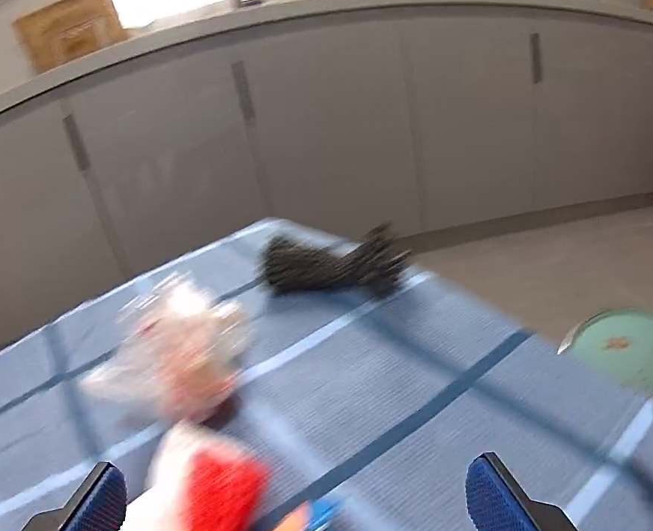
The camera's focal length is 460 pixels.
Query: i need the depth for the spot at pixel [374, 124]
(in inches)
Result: 46 in
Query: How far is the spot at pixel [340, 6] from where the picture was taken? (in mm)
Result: 993 mm
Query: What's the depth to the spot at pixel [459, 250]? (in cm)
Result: 137 cm
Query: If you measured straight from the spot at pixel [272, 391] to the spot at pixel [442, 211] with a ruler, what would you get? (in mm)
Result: 1121 mm
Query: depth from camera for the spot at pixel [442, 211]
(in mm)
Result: 1316 mm
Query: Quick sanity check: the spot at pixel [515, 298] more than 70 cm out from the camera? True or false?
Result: true
